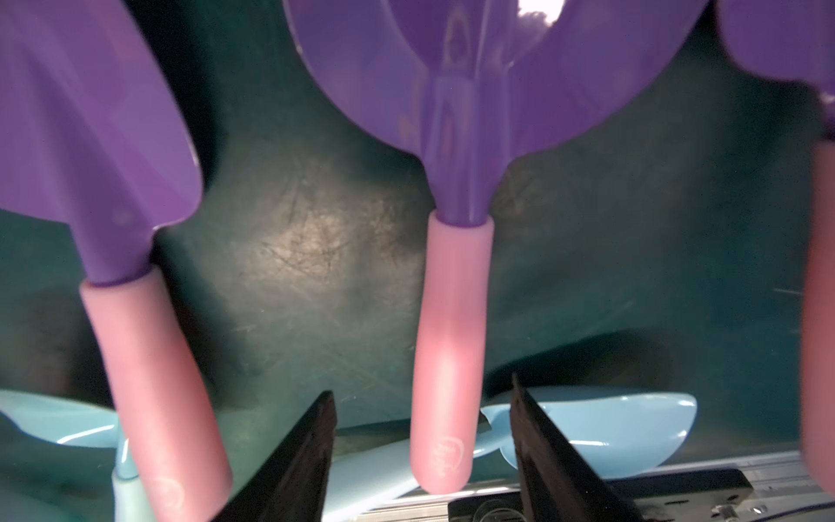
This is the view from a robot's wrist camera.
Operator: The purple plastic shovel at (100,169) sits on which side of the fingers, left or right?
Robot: left
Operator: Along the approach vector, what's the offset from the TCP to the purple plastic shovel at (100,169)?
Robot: 1.1 centimetres
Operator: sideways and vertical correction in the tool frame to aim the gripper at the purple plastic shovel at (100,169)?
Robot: 8.1 centimetres left, then 7.1 centimetres up
